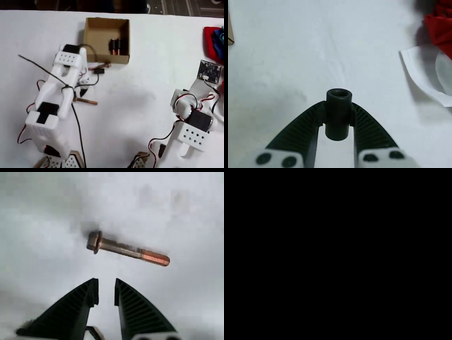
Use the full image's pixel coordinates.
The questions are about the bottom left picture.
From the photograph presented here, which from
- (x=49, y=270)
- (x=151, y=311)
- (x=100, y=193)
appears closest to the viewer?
(x=151, y=311)

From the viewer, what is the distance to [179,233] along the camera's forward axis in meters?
0.160

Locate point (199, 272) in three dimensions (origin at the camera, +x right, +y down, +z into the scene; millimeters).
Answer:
(89, 17, 183)

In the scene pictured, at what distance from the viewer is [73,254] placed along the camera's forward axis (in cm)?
17.7

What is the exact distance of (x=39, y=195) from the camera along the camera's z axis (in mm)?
146

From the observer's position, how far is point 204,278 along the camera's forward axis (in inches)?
7.32

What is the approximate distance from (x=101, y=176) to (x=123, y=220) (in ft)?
0.128

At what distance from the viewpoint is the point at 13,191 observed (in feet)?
0.475

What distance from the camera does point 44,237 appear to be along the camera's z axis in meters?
0.167

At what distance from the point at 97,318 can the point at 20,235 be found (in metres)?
0.139

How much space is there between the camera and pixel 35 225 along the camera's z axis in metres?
0.161

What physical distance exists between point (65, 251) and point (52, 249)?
1.2 centimetres

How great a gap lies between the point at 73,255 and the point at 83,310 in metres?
0.084

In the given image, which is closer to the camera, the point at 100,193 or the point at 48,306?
the point at 100,193

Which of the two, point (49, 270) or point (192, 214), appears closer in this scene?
point (192, 214)

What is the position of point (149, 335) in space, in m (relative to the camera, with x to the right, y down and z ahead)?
(0.016, 0.034, 0.077)

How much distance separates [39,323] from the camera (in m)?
0.087

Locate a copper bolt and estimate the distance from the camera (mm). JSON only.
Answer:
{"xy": [127, 249], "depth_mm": 166}
